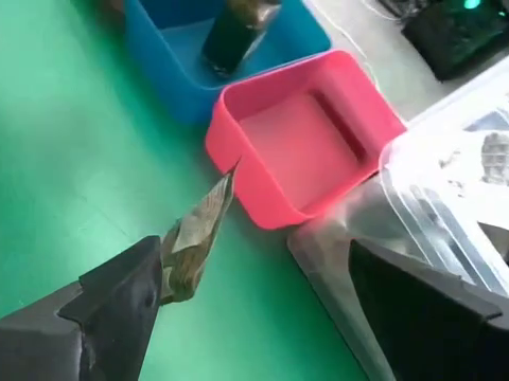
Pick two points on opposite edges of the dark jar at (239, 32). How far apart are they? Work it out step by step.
True size ≈ 4.6 cm
Endpoints: (216, 18), (258, 43)
Size in pixels = √((258 - 216)² + (43 - 18)²) = 49 px
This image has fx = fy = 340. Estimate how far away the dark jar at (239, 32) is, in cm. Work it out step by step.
Depth = focal length · true size / size in pixels = 340 · 4.6 / 49 = 31.9 cm
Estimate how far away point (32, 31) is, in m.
0.304
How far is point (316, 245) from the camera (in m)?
0.279
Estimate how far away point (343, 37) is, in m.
1.981
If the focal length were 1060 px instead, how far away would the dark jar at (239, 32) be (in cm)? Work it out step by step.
Depth = focal length · true size / size in pixels = 1060 · 4.6 / 49 = 99.5 cm
